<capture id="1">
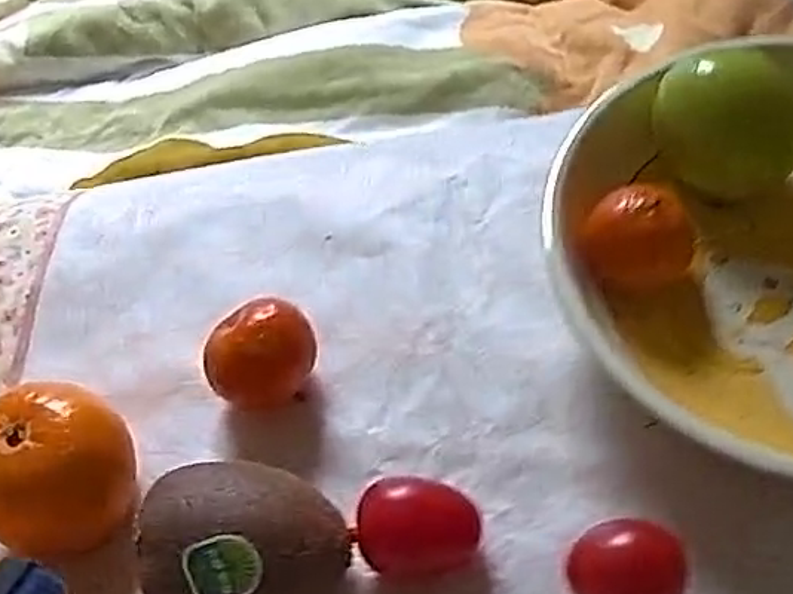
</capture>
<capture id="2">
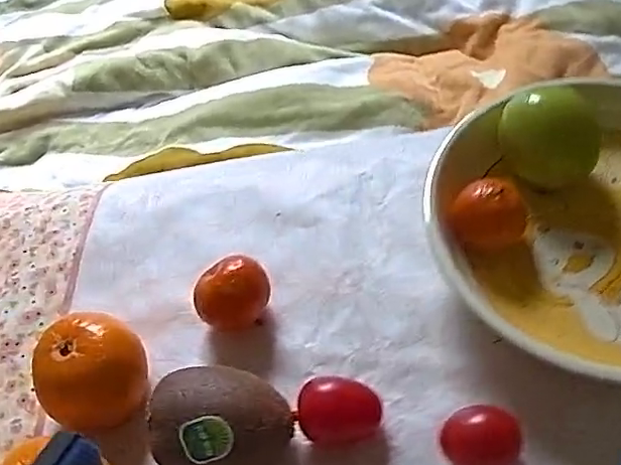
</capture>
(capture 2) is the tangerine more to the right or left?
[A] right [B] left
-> B
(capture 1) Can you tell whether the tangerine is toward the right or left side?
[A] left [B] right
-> A
